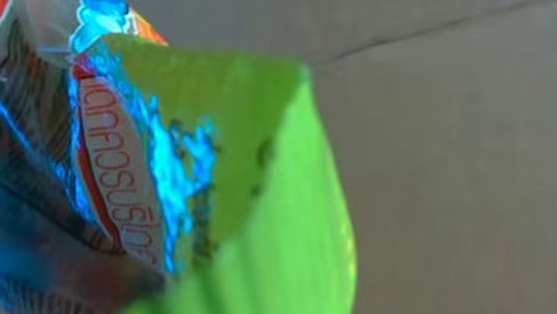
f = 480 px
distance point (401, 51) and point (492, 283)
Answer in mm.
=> 149 mm
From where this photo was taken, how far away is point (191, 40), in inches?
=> 8.4 in
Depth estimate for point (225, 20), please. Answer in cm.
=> 20.8 cm
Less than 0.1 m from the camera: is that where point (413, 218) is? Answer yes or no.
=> no
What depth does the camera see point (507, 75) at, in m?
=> 0.215 m
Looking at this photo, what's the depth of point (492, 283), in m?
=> 0.281 m
